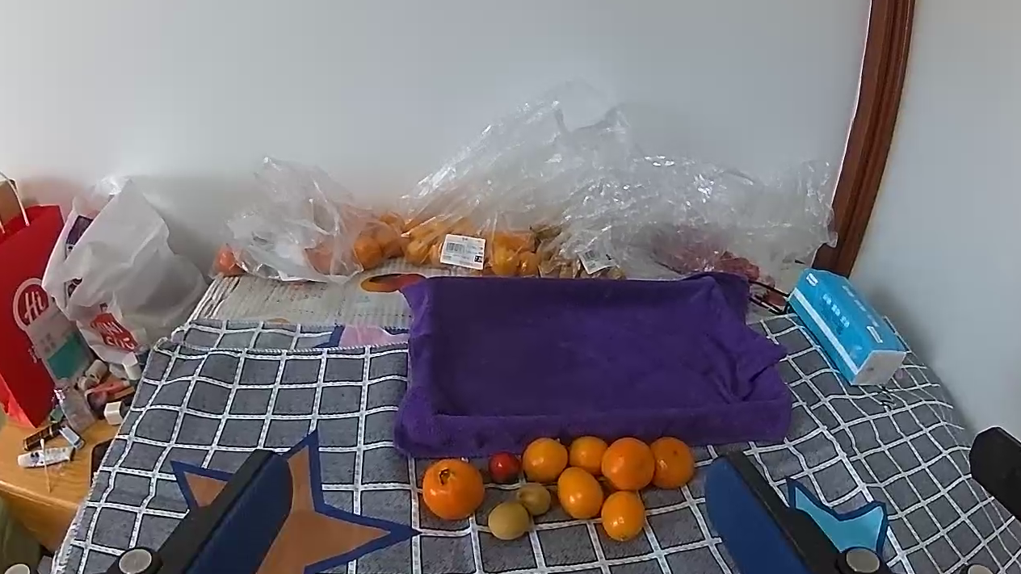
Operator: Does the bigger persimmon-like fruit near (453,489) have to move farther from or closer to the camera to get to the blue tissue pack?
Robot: farther
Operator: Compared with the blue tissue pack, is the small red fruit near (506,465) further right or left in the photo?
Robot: left
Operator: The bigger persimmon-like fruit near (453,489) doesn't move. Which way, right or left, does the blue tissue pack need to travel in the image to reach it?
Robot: left
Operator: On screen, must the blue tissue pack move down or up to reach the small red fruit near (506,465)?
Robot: down
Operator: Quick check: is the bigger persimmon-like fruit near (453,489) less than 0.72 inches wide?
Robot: no
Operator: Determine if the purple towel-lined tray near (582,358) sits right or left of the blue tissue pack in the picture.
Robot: left
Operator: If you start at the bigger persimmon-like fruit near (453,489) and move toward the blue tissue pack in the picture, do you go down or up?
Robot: up
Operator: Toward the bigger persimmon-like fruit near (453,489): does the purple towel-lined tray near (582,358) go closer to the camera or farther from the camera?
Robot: closer
